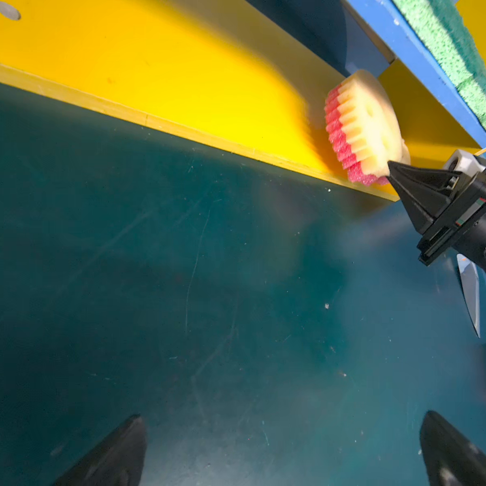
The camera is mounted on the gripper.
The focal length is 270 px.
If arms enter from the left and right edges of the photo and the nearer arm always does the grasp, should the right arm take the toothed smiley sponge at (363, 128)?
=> Yes
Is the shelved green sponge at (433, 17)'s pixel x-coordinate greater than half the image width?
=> Yes
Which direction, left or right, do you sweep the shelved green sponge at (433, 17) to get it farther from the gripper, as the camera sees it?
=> Right
